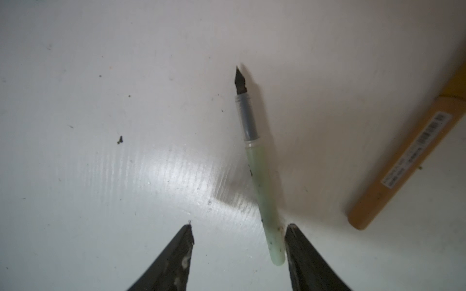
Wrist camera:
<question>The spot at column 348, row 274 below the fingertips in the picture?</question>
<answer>yes</answer>
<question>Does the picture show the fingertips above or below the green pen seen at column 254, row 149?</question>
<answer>below</answer>
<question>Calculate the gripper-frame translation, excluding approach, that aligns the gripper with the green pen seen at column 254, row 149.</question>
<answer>0.011 m right and 0.038 m up</answer>
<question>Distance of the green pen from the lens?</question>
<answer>0.101 m</answer>
